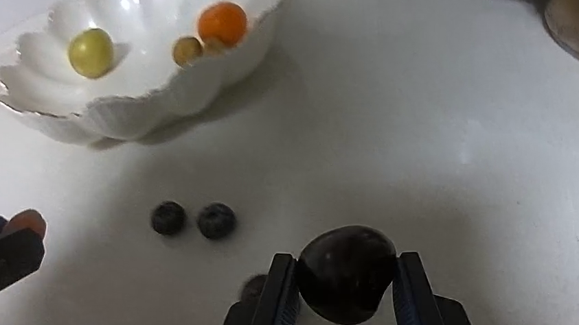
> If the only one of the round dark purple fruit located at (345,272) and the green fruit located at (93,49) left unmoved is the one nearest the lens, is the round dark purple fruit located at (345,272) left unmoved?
Yes
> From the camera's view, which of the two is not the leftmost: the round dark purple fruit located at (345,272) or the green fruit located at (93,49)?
The round dark purple fruit
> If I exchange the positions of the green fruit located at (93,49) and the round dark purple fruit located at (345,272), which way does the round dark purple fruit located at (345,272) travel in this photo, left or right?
Left
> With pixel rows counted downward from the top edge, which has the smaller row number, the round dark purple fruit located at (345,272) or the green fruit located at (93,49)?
The green fruit
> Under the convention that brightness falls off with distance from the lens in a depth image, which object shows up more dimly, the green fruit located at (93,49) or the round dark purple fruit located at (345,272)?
The green fruit
